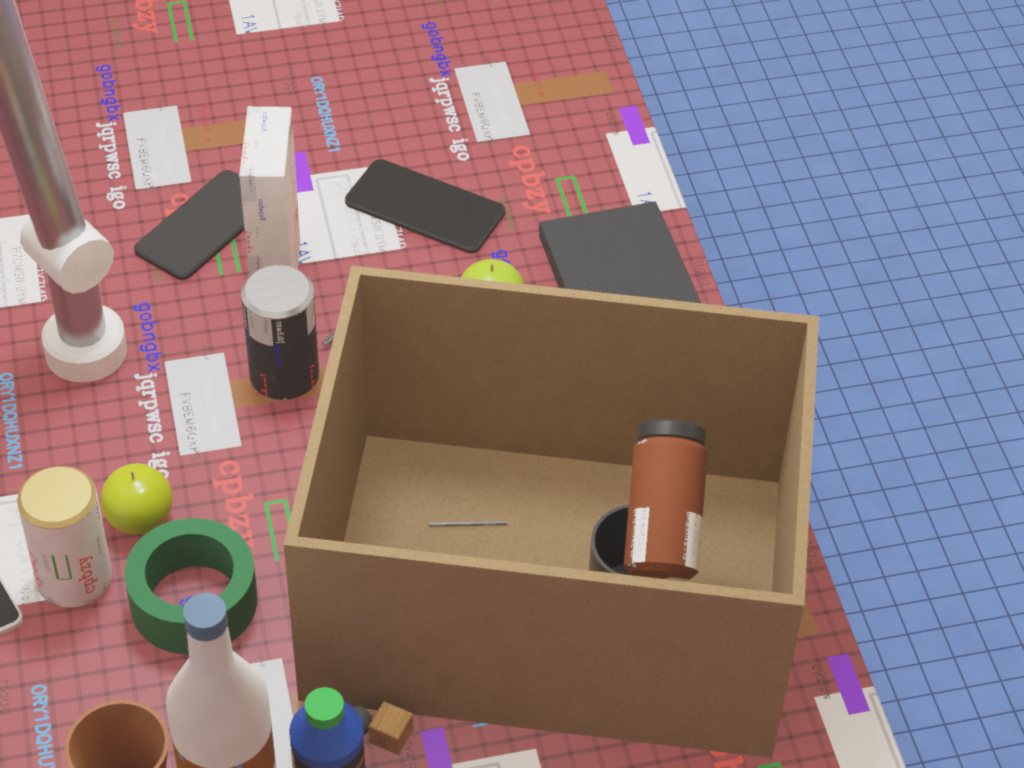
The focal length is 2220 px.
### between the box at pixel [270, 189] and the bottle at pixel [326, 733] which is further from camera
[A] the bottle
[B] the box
B

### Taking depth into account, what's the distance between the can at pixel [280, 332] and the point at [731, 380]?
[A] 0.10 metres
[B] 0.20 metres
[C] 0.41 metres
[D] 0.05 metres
C

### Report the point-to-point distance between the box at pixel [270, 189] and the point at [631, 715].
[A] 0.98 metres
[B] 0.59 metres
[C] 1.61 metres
B

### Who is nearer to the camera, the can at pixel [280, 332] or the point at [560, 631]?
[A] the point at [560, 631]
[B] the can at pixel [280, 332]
A

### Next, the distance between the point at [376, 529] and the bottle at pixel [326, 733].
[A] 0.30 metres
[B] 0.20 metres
A

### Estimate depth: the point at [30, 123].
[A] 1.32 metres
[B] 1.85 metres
B

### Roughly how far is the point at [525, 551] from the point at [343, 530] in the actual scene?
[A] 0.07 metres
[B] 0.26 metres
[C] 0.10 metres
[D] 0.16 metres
D

